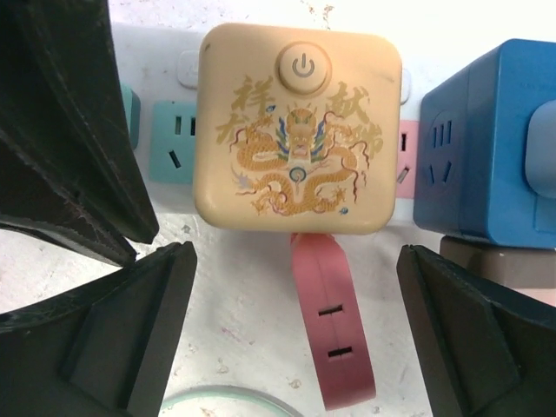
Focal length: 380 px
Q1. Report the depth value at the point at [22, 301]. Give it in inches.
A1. About 7.4 in.

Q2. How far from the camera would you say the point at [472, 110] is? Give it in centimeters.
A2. About 11.2 cm from the camera.

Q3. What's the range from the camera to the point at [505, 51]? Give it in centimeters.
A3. Approximately 9.9 cm.

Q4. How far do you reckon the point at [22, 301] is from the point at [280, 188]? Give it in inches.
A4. ~6.3 in

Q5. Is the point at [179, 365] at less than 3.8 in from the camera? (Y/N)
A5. N.

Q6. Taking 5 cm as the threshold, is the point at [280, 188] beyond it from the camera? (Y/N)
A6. Y.

